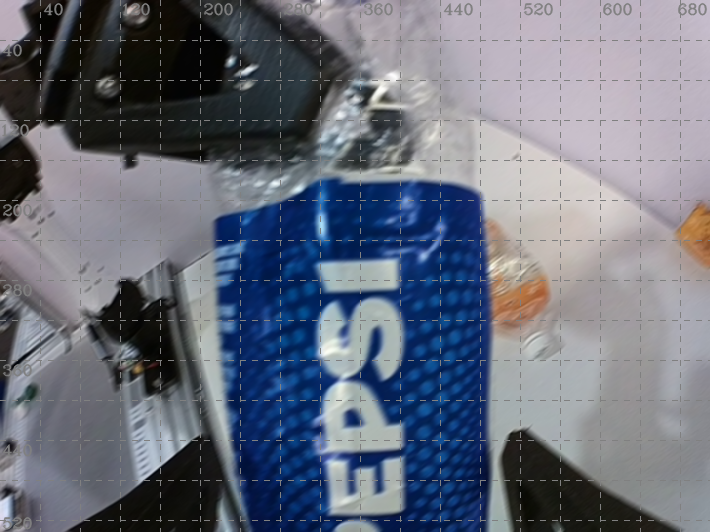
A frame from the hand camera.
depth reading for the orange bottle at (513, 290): 41.6 centimetres
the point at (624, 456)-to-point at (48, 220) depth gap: 7.3 centimetres
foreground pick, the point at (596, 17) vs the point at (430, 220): the point at (430, 220)
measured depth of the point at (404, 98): 6.3 centimetres
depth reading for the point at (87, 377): 57.8 centimetres
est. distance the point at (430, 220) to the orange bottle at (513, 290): 39.9 centimetres
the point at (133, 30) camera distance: 7.1 centimetres
